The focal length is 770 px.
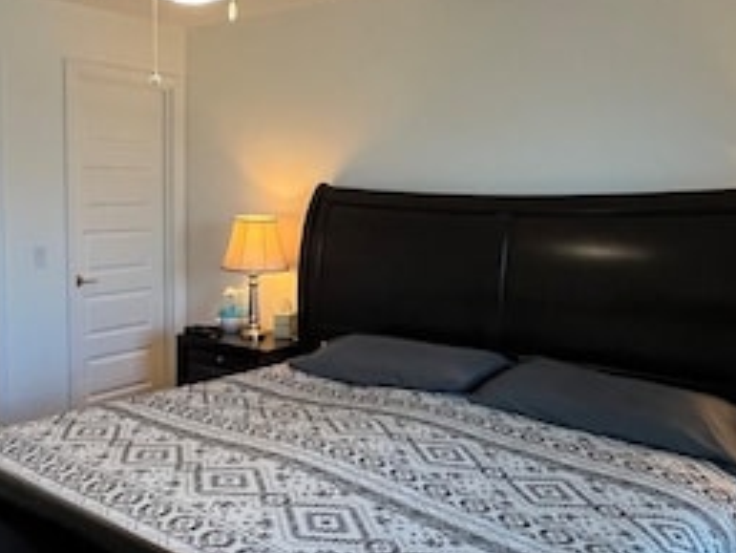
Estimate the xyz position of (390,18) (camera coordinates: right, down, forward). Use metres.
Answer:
(0.08, -1.27, 3.82)

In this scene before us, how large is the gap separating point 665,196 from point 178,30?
294cm

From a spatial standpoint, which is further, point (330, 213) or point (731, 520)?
point (330, 213)

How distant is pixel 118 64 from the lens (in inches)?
165

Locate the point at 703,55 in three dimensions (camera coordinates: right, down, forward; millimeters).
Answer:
(1242, -846, 3122)

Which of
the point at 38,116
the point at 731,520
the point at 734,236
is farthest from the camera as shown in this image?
the point at 38,116

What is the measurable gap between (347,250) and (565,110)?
1159mm

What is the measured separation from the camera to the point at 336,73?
402 cm

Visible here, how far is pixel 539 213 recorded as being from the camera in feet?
11.0

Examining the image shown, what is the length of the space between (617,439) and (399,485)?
850 millimetres

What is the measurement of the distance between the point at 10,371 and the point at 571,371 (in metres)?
2.74

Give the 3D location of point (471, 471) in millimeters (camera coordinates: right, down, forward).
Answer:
(267, 544, 2241)

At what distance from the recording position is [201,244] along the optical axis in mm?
4695

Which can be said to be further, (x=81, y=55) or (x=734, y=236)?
(x=81, y=55)

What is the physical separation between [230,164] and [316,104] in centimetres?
71

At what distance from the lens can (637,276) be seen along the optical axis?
3090 millimetres

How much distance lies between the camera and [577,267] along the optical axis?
322 centimetres

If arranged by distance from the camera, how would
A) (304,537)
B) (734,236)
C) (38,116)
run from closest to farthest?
(304,537), (734,236), (38,116)

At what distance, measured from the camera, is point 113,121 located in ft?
13.9

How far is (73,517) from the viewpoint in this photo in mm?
1502

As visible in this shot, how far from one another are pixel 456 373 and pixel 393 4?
1.88 meters

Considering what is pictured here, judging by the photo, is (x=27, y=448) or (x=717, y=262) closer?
(x=27, y=448)

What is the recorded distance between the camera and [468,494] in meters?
2.07
